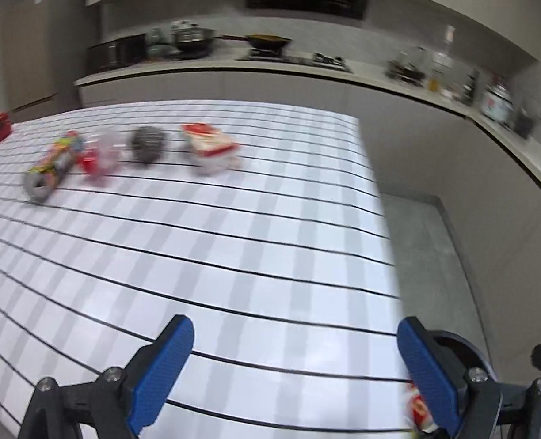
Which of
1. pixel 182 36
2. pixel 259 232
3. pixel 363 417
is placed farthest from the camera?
pixel 182 36

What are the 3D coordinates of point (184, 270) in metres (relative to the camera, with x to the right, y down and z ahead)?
(-0.072, 0.041, 0.215)

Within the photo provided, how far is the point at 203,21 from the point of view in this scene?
1.716 metres

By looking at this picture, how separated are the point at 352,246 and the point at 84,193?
335 mm

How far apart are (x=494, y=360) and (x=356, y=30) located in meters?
2.299

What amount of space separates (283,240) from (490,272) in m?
1.423

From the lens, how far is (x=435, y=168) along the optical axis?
5.405 ft

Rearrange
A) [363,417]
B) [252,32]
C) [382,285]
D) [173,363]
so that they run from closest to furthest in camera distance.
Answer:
1. [173,363]
2. [363,417]
3. [382,285]
4. [252,32]

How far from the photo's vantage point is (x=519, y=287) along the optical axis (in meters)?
0.815

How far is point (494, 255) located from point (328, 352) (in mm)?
1431

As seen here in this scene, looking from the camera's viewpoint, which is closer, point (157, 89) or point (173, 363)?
point (173, 363)

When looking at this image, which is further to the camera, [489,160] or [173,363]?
[489,160]

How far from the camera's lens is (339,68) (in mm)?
1509

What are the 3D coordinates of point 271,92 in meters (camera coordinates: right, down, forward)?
(-0.005, -0.787, 1.555)

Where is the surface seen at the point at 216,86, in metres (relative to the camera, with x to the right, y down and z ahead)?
(-0.352, -0.854, 1.564)

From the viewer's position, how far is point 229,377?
0.150 metres

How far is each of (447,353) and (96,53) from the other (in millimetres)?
2532

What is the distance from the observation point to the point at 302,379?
151 millimetres

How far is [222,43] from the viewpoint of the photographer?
184.9 centimetres

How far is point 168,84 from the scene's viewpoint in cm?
158.1

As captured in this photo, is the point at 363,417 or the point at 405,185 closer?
the point at 363,417

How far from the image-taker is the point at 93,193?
297 millimetres

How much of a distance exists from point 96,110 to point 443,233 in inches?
78.25
